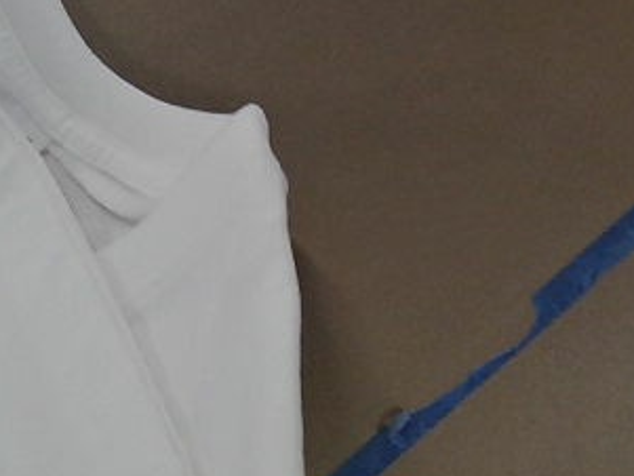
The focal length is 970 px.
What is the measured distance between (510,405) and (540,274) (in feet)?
0.13

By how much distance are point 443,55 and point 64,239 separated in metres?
0.13

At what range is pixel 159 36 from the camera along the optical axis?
30.5 centimetres

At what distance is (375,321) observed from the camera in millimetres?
305

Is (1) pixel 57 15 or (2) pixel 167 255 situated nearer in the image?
(2) pixel 167 255

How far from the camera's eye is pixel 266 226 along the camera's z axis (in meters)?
0.24

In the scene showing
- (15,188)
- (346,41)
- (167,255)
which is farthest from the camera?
(346,41)

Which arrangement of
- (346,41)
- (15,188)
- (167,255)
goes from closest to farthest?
(167,255)
(15,188)
(346,41)

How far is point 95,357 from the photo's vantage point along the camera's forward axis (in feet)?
0.83

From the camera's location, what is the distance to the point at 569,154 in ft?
1.02

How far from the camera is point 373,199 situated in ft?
1.01

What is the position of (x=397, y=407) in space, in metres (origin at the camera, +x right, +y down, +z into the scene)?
(0.025, 0.053, 0.304)

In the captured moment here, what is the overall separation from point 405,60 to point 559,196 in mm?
62

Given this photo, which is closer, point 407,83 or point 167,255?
point 167,255

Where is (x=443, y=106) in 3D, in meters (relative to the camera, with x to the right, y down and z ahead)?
(0.038, -0.040, 0.309)

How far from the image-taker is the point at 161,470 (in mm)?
223

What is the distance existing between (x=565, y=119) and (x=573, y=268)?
4.5 cm

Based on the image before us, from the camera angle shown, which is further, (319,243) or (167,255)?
(319,243)

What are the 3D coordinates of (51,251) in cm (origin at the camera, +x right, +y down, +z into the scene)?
(-7.6, 0.4, 27.5)

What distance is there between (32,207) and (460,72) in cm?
13.5

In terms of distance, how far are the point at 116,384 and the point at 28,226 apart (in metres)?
0.06

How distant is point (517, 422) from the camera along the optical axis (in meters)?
0.31

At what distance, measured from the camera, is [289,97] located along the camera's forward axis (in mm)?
307
